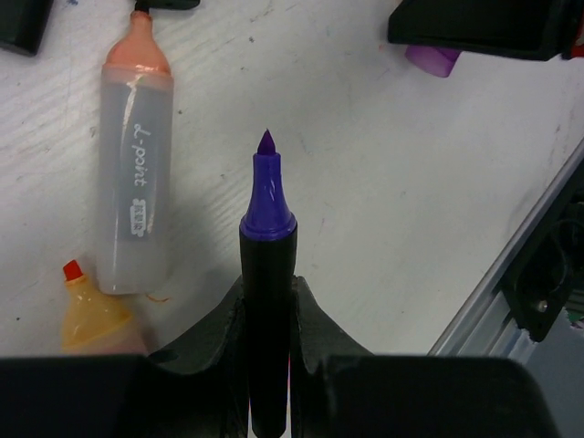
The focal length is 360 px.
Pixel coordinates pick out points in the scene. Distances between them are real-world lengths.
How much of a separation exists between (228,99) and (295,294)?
8.8 centimetres

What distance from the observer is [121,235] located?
0.398ft

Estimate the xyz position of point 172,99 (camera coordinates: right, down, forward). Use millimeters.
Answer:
(-47, -46, 131)

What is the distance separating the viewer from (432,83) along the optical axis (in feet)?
0.694

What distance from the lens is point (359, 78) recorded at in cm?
18.5

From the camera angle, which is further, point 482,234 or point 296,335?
point 482,234

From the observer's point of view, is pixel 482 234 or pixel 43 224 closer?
pixel 43 224

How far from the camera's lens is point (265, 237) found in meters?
0.100

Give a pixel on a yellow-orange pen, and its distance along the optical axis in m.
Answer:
(91, 318), 0.120 m

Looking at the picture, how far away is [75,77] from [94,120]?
15 mm

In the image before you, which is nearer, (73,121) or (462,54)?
(73,121)

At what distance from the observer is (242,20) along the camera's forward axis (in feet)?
0.494

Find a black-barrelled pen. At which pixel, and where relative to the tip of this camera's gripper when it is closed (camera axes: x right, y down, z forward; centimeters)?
(267, 302), offset (-0.1, 0.0, -3.9)

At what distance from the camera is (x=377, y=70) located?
19.0 cm

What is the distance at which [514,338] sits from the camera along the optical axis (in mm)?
276

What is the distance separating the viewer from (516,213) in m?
0.269

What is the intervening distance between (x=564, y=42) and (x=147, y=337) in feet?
0.607

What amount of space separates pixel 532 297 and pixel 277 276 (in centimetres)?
24.8

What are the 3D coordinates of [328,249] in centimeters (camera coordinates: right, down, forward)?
(1.6, 1.4, 18.3)
